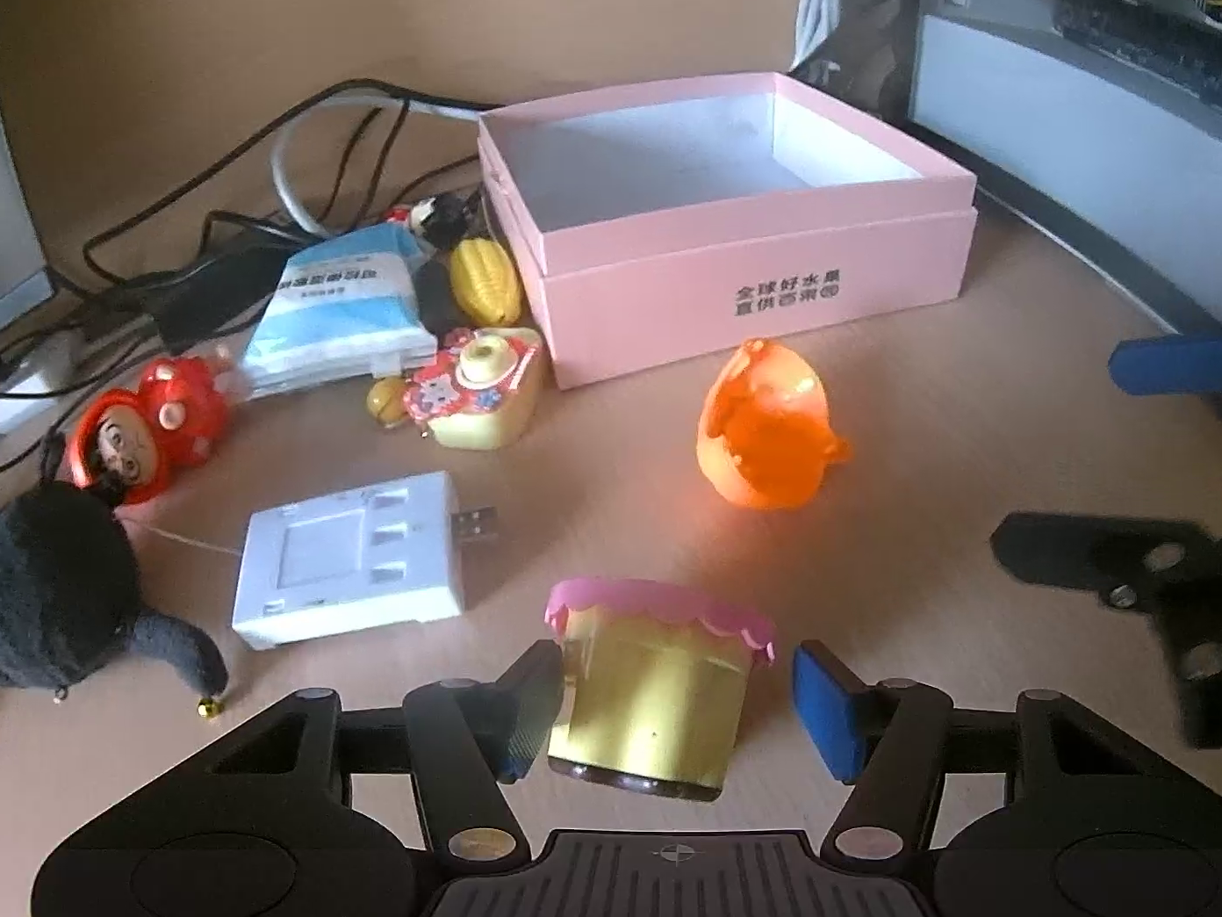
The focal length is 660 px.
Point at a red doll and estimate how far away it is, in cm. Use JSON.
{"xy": [138, 436], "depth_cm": 20.2}
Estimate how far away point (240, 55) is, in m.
0.260
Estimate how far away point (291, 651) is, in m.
0.181
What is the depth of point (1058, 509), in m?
0.209
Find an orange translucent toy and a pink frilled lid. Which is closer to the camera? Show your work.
Orange translucent toy: pixel (767, 444), depth ≈ 20.6 cm
Pink frilled lid: pixel (664, 602), depth ≈ 13.1 cm
Comparison: 13.1 < 20.6
Answer: pink frilled lid
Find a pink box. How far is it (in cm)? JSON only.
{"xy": [684, 218], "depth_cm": 21.6}
